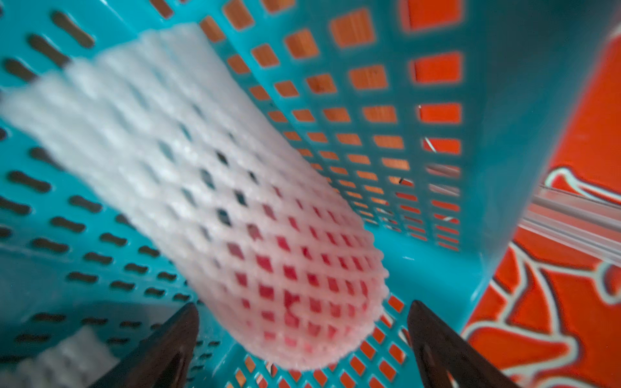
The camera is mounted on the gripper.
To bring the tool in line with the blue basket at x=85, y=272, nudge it left.
